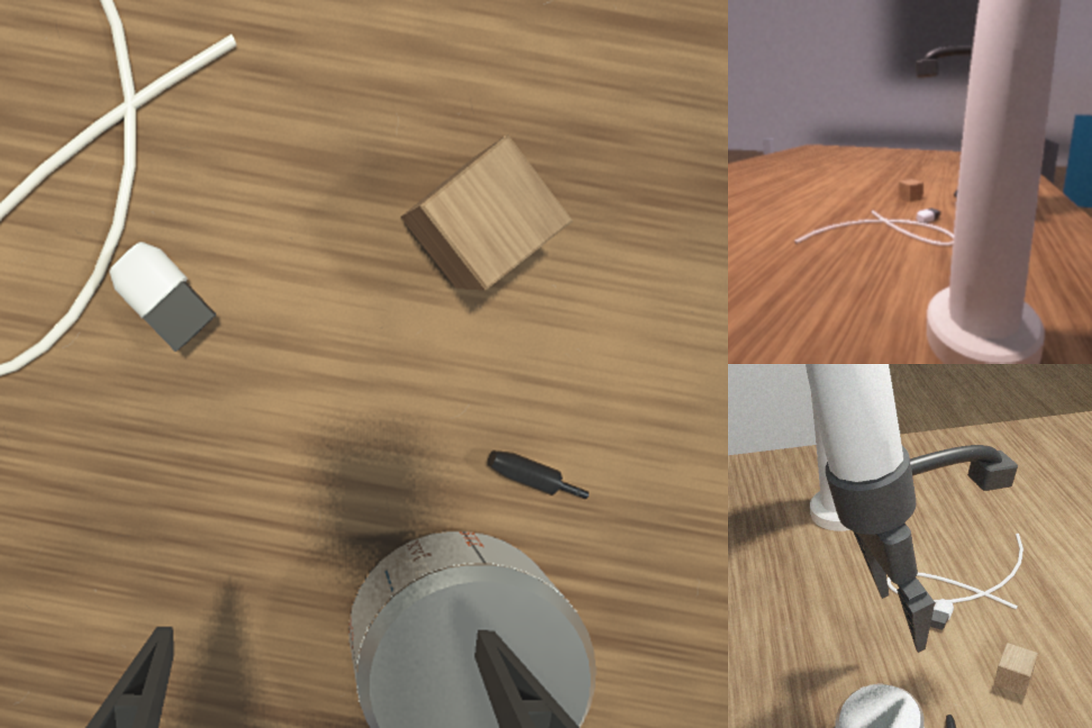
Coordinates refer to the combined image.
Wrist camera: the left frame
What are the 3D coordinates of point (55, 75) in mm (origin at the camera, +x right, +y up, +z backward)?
(-115, 107, -194)

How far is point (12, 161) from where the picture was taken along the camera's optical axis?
0.196 meters

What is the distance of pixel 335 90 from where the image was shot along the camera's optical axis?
209 mm

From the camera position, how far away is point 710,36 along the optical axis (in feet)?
0.736

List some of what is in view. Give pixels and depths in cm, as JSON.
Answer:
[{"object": "block", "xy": [486, 217], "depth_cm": 18.8}, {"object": "plug", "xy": [161, 295], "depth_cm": 19.6}, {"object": "can", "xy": [434, 647], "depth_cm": 20.8}]

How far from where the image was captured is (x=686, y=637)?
26.0 cm

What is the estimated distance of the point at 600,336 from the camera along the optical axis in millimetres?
236

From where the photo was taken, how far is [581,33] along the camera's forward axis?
218mm

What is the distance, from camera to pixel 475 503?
240 millimetres

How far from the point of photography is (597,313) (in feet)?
0.770

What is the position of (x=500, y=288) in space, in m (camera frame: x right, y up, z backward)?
(0.050, 0.029, -0.228)
